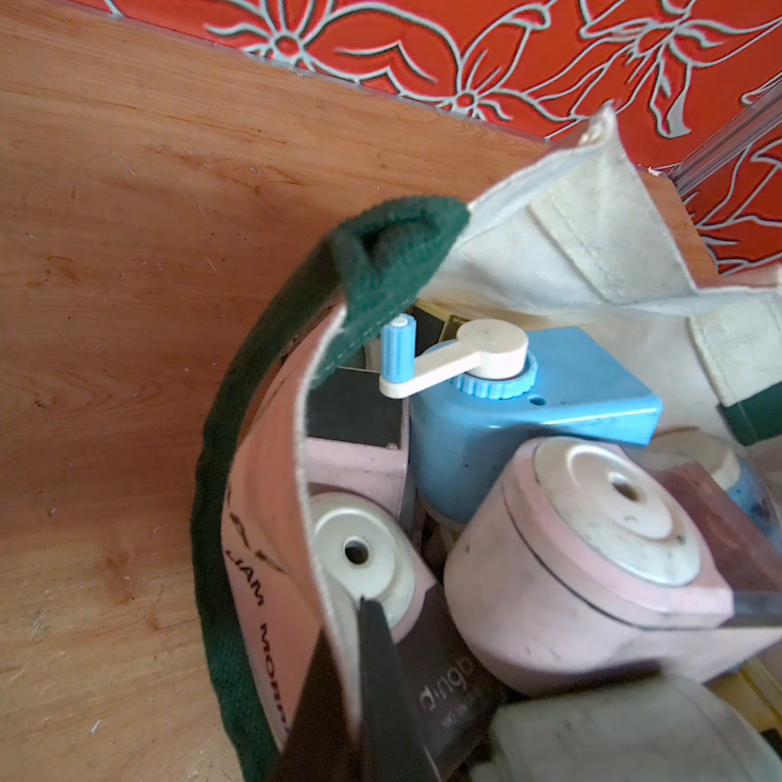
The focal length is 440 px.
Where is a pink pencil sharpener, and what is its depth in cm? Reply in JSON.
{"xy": [610, 571], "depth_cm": 11.6}
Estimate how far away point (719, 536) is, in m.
0.14
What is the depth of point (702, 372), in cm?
23.2
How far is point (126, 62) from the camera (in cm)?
36.7
